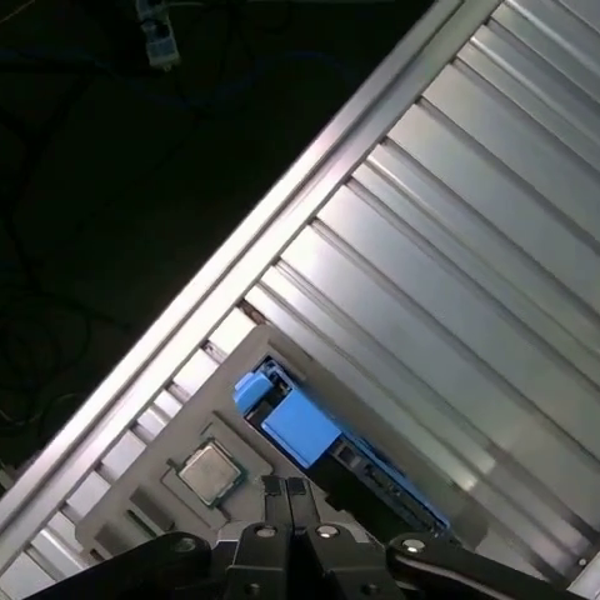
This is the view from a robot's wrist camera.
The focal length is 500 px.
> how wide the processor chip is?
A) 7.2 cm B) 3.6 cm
B) 3.6 cm
